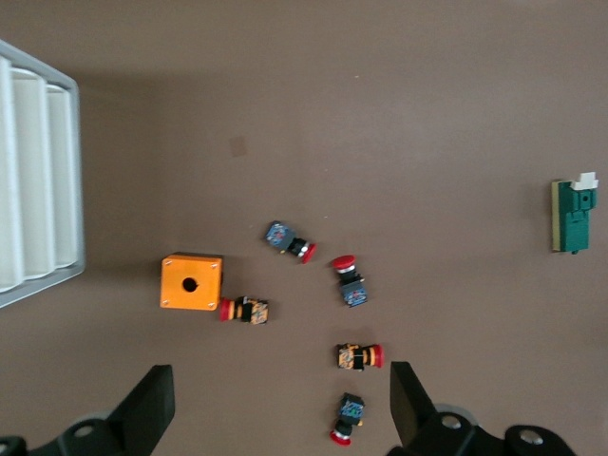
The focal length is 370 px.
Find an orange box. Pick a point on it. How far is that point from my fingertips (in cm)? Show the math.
Where the fingertips would meet: pixel (283, 371), depth ≈ 16.4 cm
Orange box: pixel (191, 279), depth ≈ 53.1 cm
Forward = object depth − fingertip depth = 53.1 − 16.4 = 36.7 cm
Right of the fingertips ≈ -15.6 cm
Down from the fingertips ≈ 0.7 cm
Distance = √(forward² + right² + down²) = √(36.7² + (-15.6)² + 0.7²) = 39.9 cm
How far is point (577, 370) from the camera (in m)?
0.675
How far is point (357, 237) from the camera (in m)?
0.601
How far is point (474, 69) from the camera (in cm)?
58.8
